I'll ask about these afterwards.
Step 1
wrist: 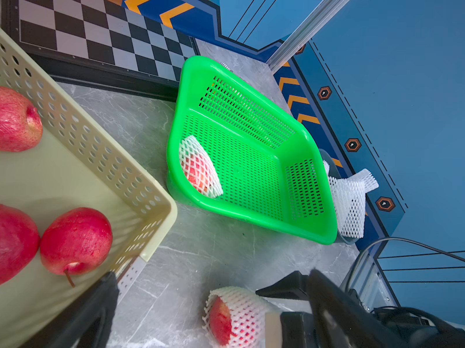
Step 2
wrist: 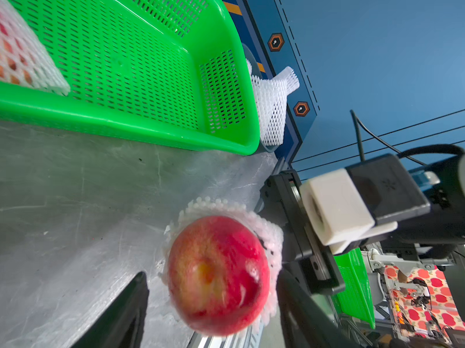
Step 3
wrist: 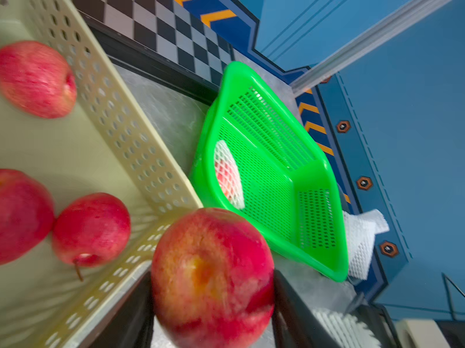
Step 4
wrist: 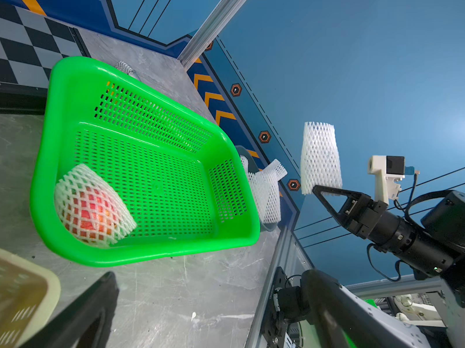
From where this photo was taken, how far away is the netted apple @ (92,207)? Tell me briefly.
Around 20.2 centimeters.

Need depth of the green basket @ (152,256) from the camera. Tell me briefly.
Its depth is about 20.3 centimeters.

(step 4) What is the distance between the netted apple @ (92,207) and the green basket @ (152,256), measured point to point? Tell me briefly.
The distance is about 8.3 centimeters.

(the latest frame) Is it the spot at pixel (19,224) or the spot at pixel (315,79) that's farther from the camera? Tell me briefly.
It's the spot at pixel (315,79).

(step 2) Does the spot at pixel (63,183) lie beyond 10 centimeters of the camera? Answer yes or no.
yes

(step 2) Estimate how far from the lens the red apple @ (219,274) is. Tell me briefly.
Looks like 9.4 centimeters.

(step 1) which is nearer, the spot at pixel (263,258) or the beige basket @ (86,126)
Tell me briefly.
The beige basket @ (86,126) is the nearer one.

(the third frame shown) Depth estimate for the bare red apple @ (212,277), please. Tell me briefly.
7.1 centimeters, roughly.

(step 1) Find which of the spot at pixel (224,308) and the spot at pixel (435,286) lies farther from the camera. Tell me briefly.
The spot at pixel (435,286) sits farther back.

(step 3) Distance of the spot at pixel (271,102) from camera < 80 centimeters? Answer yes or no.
yes

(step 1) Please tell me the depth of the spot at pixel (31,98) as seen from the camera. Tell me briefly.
I'd estimate 19.9 centimeters.

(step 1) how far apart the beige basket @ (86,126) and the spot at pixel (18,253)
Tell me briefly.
Around 12.1 centimeters.

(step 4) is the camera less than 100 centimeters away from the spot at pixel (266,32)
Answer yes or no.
yes

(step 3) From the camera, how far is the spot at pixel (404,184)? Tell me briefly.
Estimated at 63.2 centimeters.

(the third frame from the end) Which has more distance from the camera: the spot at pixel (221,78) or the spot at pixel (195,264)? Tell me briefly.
The spot at pixel (221,78) is deeper.

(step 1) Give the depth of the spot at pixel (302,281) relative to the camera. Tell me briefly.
I'd estimate 27.6 centimeters.

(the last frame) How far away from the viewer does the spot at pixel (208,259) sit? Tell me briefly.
Roughly 39.4 centimeters from the viewpoint.

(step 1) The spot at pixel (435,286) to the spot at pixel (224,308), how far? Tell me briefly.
I get 70.1 centimeters.

